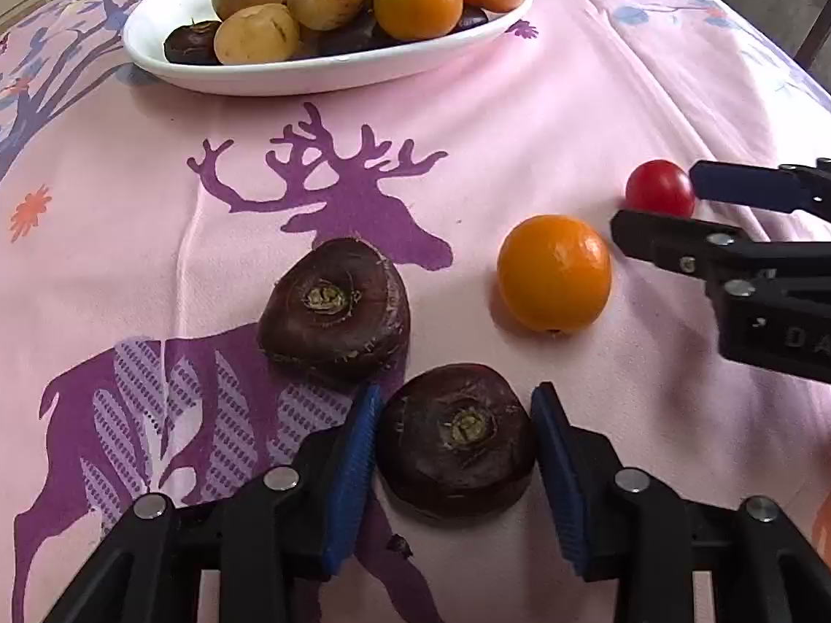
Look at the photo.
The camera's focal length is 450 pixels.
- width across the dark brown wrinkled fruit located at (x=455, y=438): 3.9 centimeters
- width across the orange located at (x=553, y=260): 3.4 centimeters
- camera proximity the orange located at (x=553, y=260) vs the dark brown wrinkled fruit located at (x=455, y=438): the dark brown wrinkled fruit
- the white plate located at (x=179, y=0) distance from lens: 22.1 centimeters
